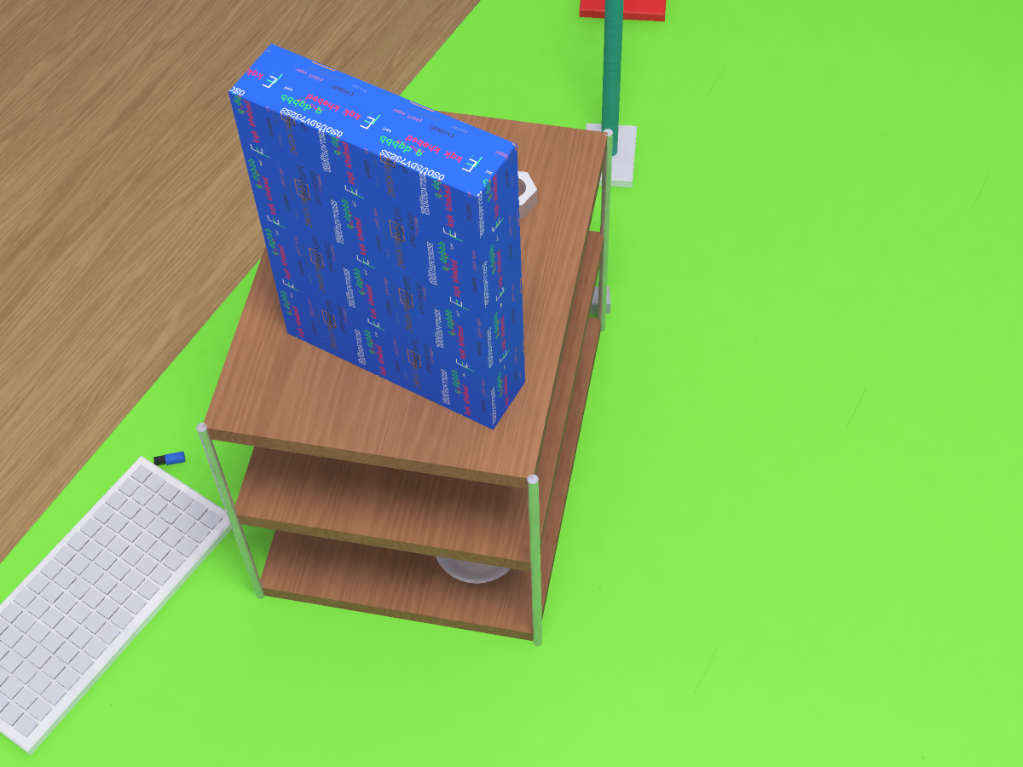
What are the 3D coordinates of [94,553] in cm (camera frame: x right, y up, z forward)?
(-41.7, -17.0, 163.3)

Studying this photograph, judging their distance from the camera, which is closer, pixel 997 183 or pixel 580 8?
pixel 997 183

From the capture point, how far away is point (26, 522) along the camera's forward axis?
2.454 meters

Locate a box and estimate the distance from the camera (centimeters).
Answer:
(388,231), 119.1 centimeters

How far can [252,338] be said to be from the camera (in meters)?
1.406

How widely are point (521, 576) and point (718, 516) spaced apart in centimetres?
21.4

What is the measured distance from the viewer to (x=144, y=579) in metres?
1.618

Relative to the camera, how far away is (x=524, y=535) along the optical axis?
4.796 ft

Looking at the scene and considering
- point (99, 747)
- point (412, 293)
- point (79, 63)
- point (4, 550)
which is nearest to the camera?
point (412, 293)

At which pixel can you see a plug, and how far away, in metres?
[170,458], 1.700 metres

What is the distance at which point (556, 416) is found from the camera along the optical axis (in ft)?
5.021

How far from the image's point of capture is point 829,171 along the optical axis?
1.903 m

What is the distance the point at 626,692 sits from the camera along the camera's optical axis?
5.102ft

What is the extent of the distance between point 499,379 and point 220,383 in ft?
0.814

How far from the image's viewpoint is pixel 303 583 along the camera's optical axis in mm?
1608

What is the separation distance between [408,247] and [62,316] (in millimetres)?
1610

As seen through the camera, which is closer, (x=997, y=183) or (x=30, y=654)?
(x=30, y=654)

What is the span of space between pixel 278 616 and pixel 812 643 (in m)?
0.522

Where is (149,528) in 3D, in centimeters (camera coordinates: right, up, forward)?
(-36.5, -14.7, 164.7)
